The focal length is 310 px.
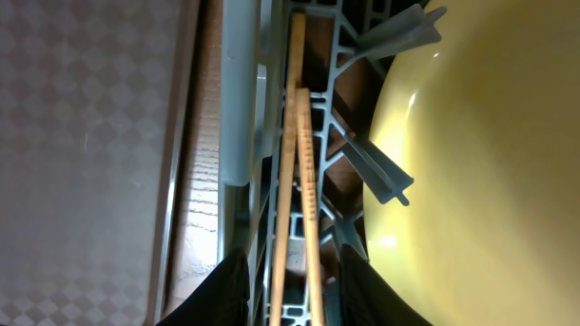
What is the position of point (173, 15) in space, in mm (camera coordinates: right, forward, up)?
(-68, 177, 86)

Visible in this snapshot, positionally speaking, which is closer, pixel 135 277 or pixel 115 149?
pixel 115 149

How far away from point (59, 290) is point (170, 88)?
0.173m

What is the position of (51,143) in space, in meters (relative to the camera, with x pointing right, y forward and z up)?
(-0.154, 0.196, 0.012)

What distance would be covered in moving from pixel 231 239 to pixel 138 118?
0.417 ft

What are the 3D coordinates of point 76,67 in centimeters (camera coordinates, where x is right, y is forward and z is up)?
(-13.0, 18.4, 5.8)

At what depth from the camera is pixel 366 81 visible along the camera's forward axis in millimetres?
182

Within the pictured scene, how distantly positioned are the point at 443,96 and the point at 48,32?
0.227 m

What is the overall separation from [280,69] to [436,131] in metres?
0.088

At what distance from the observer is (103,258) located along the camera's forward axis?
0.217 metres

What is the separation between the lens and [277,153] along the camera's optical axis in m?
0.174

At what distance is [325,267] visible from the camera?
0.704 ft

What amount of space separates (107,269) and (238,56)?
205mm

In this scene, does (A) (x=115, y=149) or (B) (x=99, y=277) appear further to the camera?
(B) (x=99, y=277)

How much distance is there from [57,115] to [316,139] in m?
0.163

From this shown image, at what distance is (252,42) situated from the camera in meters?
0.088

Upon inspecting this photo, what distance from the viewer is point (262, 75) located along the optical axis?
0.118m

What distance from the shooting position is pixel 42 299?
0.226 metres

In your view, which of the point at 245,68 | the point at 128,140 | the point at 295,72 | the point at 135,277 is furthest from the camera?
the point at 135,277

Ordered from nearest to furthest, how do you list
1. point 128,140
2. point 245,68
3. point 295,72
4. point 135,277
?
point 245,68, point 295,72, point 128,140, point 135,277

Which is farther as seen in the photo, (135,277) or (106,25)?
(135,277)

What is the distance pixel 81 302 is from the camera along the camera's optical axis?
8.92 inches

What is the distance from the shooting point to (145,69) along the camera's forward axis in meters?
0.185
